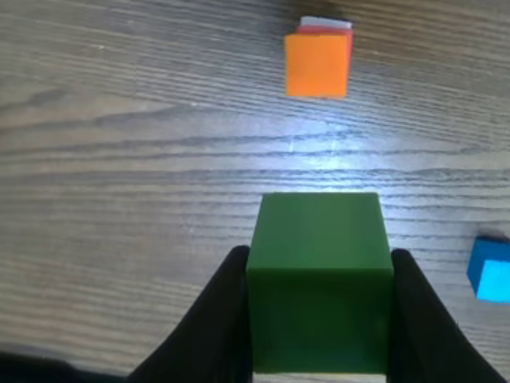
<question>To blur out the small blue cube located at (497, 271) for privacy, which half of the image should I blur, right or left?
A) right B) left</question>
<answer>A</answer>
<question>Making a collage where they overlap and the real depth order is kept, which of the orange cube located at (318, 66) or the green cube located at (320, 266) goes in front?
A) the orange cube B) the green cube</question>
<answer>B</answer>
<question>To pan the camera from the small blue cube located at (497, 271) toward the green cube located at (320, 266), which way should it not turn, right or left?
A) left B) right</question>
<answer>B</answer>
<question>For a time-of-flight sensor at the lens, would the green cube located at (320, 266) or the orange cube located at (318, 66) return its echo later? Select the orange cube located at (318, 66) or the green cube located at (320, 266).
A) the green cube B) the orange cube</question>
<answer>B</answer>
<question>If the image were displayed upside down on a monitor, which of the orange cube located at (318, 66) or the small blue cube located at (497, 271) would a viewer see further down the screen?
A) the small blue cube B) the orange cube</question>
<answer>B</answer>
